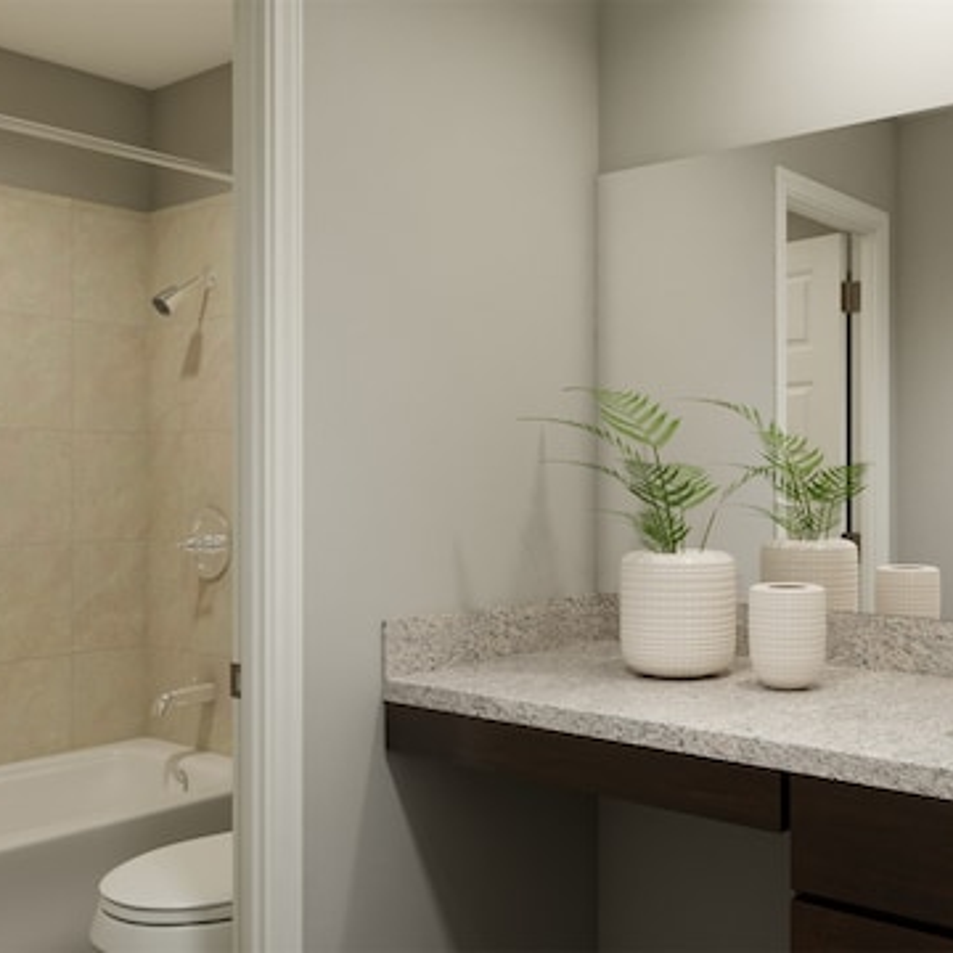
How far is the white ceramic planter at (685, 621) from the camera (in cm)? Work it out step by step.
Endpoints: (685, 548), (685, 679)
Actual span ≈ 21.6 cm
Span in the image = 679 − 548 = 131 px
Focal length ≈ 1180 px
Depth = focal length × actual span ÷ span in the image = 1180 × 21.6 ÷ 131 = 194.6 cm
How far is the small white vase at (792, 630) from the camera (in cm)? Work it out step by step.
Endpoints: (787, 582), (787, 690)
Actual span ≈ 17.0 cm
Span in the image = 690 − 582 = 108 px
Depth = focal length × actual span ÷ span in the image = 1180 × 17.0 ÷ 108 = 185.7 cm
